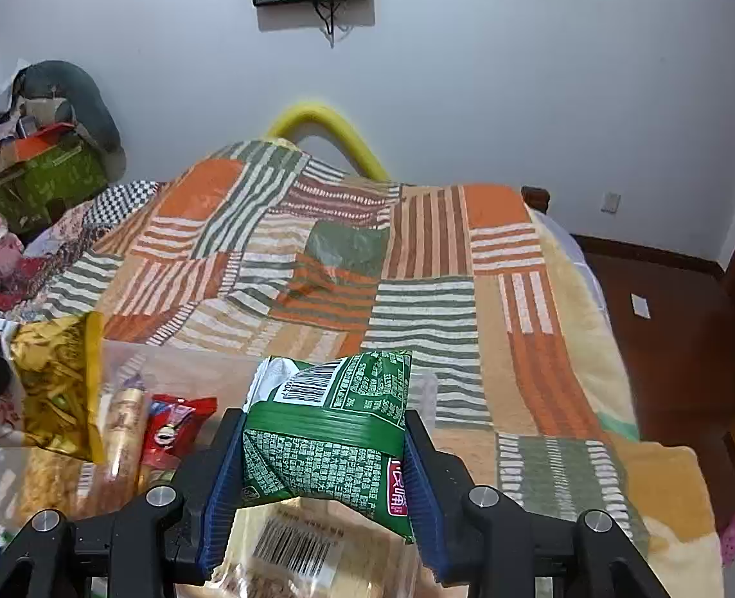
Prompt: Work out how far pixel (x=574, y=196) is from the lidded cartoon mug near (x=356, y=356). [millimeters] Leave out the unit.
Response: Not found

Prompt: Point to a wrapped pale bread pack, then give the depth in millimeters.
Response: (x=292, y=588), 117 mm

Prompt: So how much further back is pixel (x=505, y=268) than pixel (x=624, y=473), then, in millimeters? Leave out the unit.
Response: 294

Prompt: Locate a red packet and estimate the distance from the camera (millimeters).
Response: (x=169, y=427), 224 mm

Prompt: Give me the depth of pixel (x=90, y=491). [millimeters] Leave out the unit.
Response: 172

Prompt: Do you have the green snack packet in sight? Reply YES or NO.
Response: YES

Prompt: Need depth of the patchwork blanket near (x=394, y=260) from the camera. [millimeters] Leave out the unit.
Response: 554

